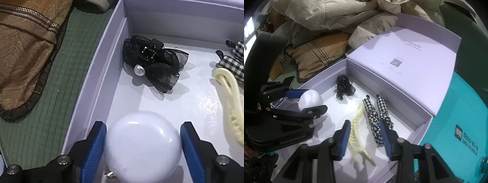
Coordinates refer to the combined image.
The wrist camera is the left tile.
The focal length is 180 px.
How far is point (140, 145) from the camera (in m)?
0.096
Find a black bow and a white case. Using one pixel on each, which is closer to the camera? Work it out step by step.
Black bow: pixel (156, 65), depth ~ 17.2 cm
White case: pixel (143, 148), depth ~ 9.5 cm
Depths: 9.5 < 17.2
Answer: white case
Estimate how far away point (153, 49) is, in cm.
17.7
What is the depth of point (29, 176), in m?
0.063
